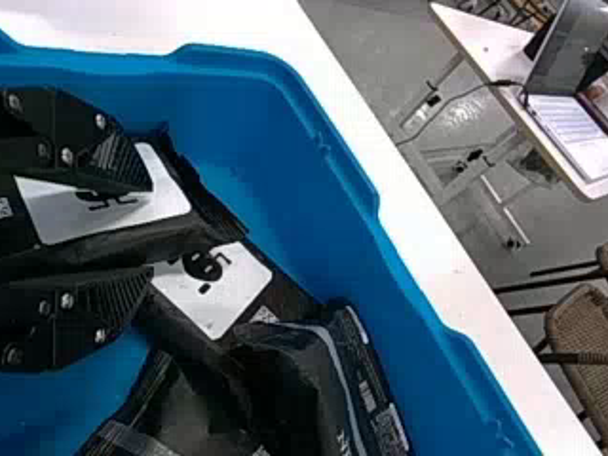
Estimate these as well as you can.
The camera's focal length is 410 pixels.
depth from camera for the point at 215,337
About 19.6 cm
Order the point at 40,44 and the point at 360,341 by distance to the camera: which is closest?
The point at 360,341
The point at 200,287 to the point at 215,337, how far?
About 2.6 cm
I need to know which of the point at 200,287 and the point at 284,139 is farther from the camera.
The point at 284,139
